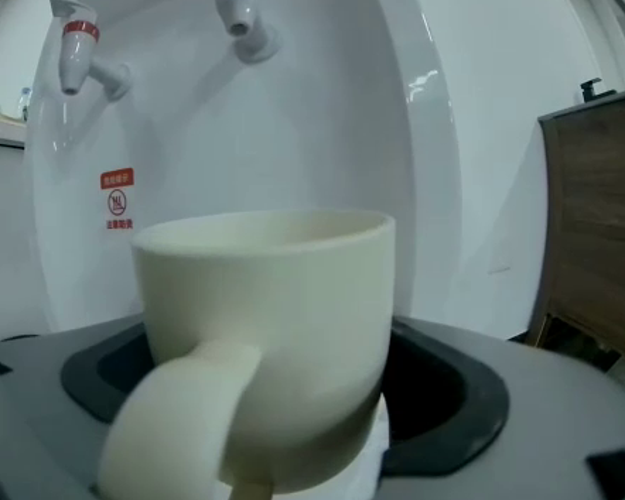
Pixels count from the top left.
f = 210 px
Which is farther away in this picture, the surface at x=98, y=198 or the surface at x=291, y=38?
The surface at x=98, y=198
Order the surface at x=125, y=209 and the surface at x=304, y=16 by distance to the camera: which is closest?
The surface at x=304, y=16
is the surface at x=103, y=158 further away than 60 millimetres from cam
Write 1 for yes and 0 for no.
1
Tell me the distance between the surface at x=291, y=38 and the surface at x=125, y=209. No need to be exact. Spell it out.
One hundred fifty-five millimetres
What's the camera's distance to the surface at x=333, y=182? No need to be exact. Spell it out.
One hundred five millimetres
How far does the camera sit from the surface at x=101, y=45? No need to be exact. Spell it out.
Seventy millimetres
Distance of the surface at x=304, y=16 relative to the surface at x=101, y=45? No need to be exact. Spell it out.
One hundred seventy-seven millimetres
